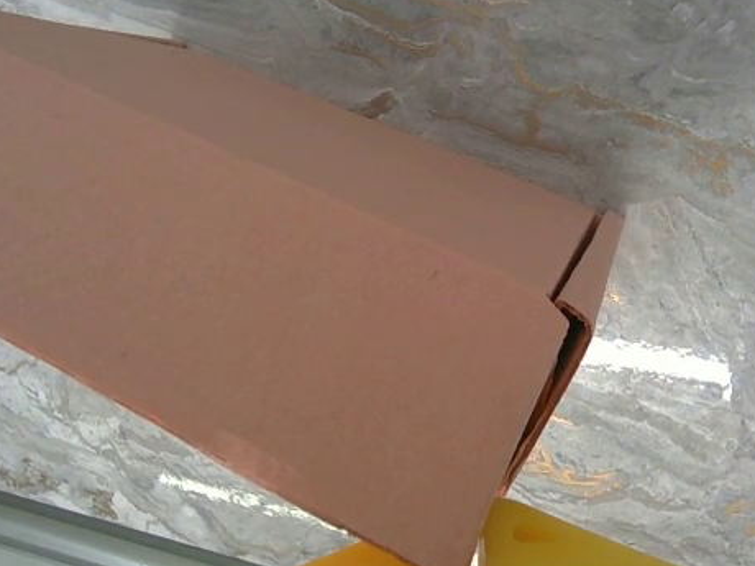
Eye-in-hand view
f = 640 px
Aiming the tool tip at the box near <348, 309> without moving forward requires 0.7 in left and 1.2 in up.
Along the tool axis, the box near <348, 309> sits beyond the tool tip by 0.5 in.
